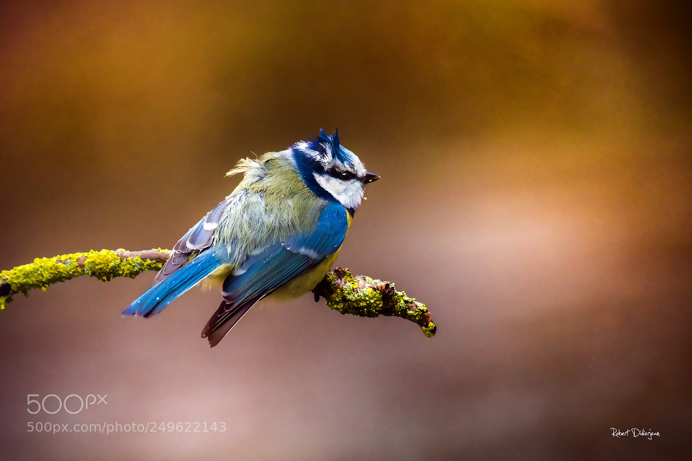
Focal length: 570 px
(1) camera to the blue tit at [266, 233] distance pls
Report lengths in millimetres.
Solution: Approx. 200 millimetres.
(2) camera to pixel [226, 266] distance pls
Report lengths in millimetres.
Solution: Approx. 194 millimetres.
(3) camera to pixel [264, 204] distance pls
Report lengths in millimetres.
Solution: Approx. 206 millimetres.
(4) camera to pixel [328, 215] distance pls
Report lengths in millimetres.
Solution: Approx. 210 millimetres.
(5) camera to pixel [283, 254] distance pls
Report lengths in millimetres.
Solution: Approx. 200 millimetres.
